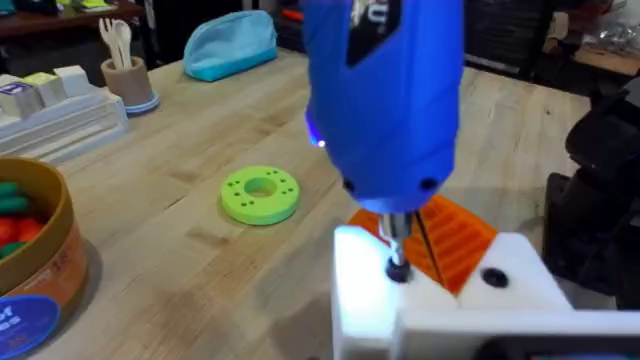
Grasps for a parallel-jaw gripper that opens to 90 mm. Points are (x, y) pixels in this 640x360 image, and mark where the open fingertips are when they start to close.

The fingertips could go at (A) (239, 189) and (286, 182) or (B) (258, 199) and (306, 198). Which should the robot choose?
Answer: B

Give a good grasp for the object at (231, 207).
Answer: [[249, 239], [261, 194]]

